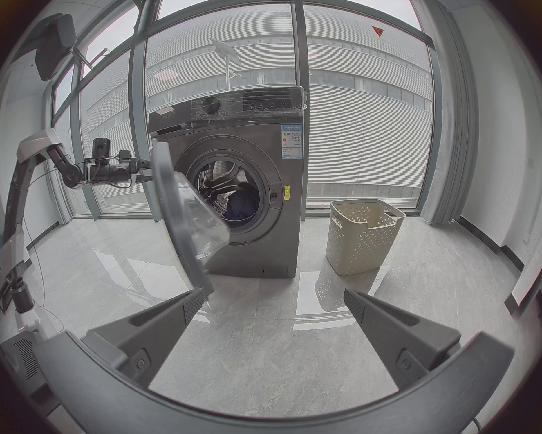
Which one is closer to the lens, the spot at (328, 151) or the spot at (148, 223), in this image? The spot at (328, 151)
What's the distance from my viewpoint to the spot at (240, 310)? About 61.9 cm
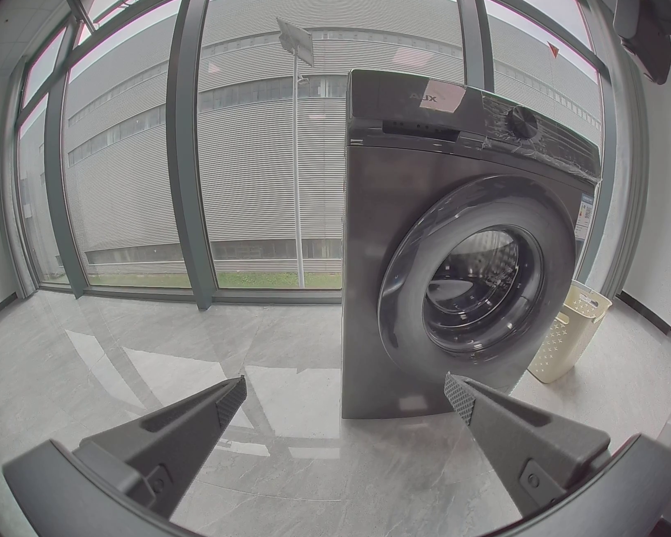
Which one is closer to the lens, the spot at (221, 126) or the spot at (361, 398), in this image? The spot at (361, 398)
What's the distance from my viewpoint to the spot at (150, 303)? About 115.9 cm
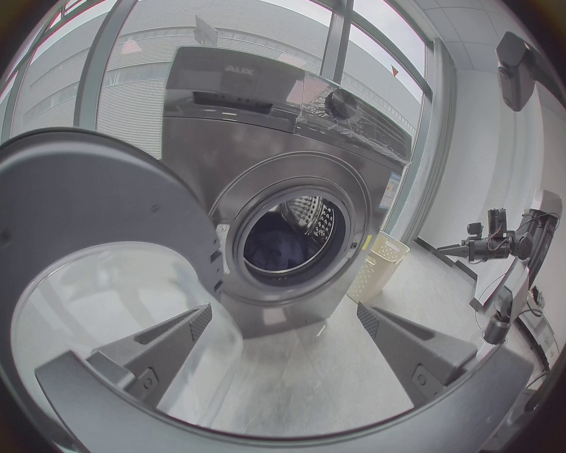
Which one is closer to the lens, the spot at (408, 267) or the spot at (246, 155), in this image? The spot at (246, 155)
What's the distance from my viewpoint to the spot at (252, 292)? About 42.0 cm
